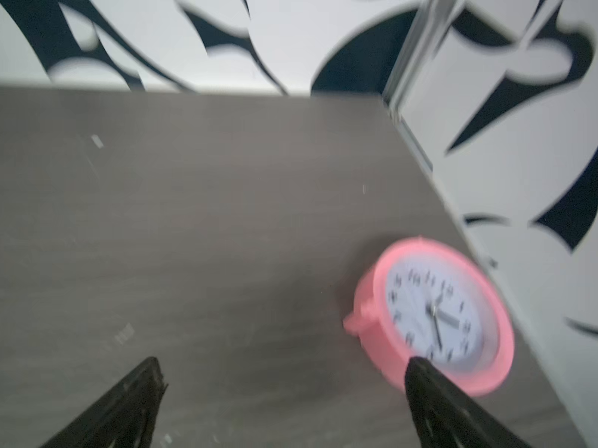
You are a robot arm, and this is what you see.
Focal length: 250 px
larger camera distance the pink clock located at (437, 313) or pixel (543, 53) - Pixel (543, 53)
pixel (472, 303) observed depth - 20 cm
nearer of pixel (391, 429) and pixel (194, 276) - Pixel (391, 429)
